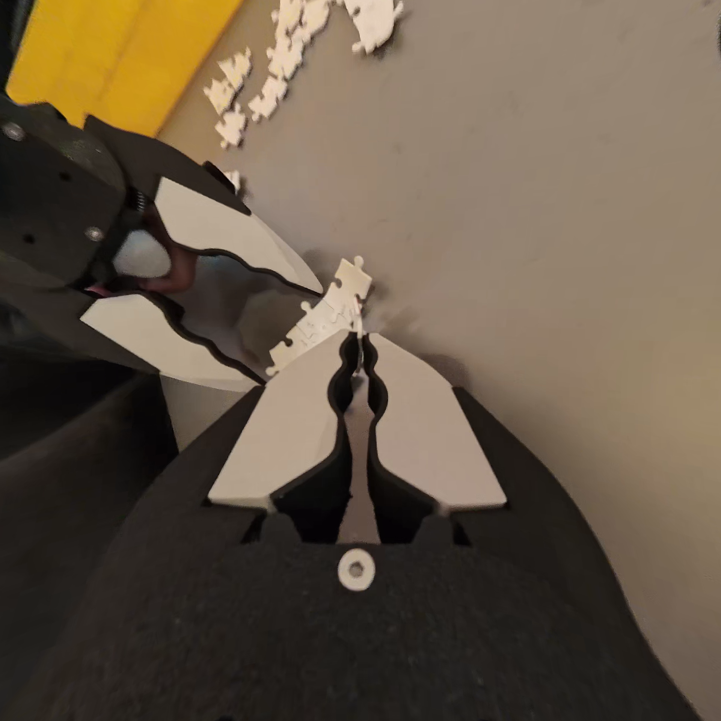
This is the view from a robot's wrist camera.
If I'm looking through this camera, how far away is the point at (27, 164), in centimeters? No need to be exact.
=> 12 cm.
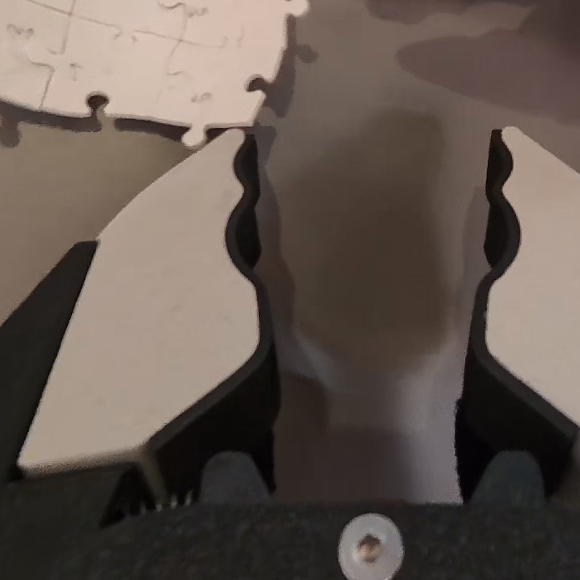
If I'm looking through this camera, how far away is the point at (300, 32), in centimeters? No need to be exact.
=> 15 cm.
